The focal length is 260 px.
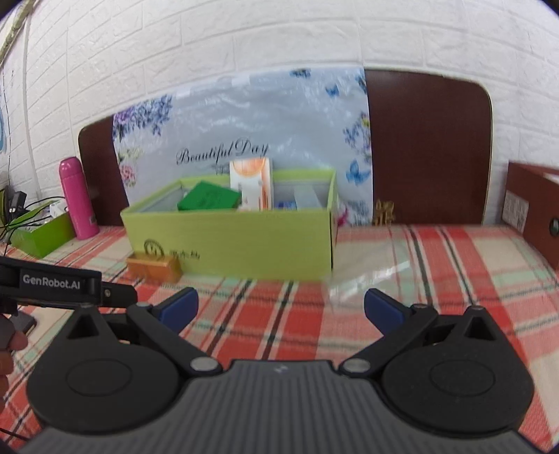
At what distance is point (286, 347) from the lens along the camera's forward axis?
0.209 m

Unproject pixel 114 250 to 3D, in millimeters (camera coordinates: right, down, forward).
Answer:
(-302, 44, 404)

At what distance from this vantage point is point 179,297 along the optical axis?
0.353 feet

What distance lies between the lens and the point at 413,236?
334mm

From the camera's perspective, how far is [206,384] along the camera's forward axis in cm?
4.8

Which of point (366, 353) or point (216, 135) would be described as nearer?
point (366, 353)

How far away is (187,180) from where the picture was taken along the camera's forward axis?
439mm

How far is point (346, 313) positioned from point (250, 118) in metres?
0.305

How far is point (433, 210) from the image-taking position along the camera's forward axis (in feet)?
1.195

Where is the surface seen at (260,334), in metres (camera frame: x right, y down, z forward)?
(-0.018, 0.100, 0.225)

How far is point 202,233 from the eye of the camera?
284 mm

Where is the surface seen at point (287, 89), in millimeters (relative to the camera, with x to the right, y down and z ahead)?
(10, -200, 343)

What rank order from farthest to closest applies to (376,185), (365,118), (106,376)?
(376,185), (365,118), (106,376)

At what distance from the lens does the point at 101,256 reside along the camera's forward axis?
38.5 centimetres

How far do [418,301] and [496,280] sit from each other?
114mm

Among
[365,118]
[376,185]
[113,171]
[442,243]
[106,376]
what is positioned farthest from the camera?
[113,171]

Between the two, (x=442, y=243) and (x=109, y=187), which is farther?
(x=109, y=187)

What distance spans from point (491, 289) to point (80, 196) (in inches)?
29.64

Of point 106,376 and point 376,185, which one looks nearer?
point 106,376

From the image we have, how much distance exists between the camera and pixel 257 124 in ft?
1.230

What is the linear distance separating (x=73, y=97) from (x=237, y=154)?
19.96 inches

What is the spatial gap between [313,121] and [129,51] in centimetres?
41.2

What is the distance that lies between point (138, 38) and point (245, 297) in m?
0.523
